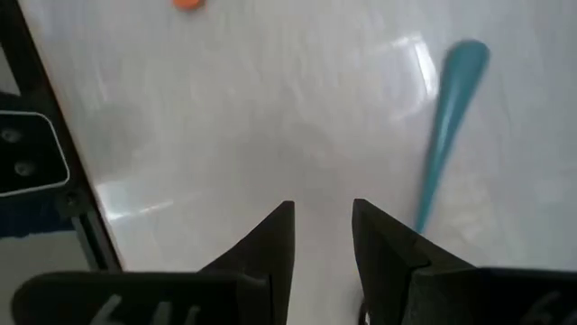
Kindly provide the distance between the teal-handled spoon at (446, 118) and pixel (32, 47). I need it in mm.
Roughly 246 mm.
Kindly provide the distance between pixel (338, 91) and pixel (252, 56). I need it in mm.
Roughly 50 mm.
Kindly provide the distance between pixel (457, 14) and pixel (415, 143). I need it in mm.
Roughly 65 mm.
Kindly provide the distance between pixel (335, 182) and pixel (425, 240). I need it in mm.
Roughly 88 mm.
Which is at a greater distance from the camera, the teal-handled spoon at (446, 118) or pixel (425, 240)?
The teal-handled spoon at (446, 118) is the farther one.
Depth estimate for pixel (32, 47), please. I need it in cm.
The depth is 18.0 cm.
